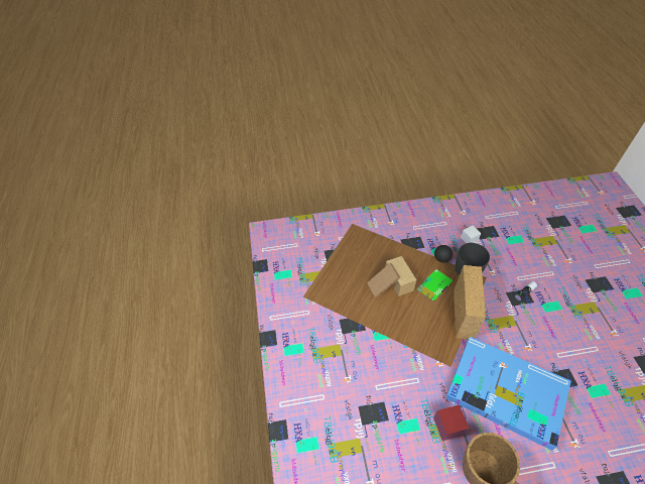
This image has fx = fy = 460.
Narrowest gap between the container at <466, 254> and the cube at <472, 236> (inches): 1.7
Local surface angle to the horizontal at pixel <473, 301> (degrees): 0
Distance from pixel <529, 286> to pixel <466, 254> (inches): 7.0
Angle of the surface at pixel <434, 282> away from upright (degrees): 90
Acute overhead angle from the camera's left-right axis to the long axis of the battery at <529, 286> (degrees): 38
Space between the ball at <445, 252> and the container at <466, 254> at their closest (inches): 0.5
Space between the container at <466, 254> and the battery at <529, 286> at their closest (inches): 3.8
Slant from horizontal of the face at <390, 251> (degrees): 0
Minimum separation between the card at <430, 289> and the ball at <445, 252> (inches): 0.9
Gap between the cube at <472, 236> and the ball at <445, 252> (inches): 2.7
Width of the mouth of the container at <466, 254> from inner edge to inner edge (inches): 3.0
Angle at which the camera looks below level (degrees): 52
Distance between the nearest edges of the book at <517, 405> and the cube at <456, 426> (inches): 0.8
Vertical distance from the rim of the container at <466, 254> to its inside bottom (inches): 2.3
